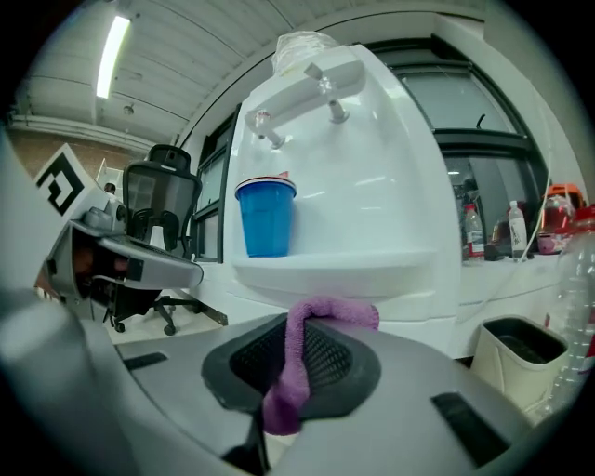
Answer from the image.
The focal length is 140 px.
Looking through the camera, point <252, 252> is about 14 cm away.
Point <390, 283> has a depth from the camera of 9 cm.
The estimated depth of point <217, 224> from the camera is 166 cm.
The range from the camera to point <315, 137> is 17 cm.
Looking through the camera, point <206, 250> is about 179 cm away.
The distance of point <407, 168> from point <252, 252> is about 18 cm.
